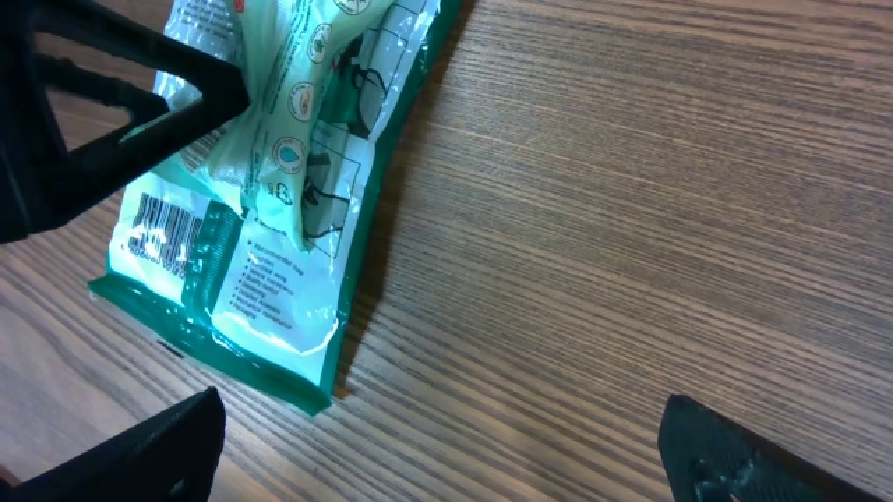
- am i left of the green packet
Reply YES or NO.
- NO
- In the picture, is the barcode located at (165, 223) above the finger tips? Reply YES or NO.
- YES
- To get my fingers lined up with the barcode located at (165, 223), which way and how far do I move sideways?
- left: 0.131 metres
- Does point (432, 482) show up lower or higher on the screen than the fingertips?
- lower
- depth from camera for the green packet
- 0.202 metres
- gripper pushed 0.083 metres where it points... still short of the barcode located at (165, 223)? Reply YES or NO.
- YES
